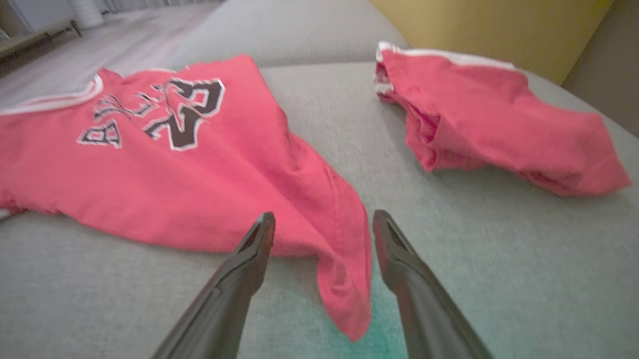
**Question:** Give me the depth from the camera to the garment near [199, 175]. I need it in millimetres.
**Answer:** 160 millimetres.

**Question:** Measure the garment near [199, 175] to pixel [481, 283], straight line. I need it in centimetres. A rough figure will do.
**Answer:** 18 centimetres.

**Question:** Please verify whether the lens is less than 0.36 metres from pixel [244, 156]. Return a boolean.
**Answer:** True

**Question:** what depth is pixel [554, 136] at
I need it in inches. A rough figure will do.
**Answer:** 6 inches.

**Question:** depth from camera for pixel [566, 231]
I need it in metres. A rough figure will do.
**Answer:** 0.15 metres.

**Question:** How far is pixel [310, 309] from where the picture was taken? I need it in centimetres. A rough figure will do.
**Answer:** 12 centimetres.

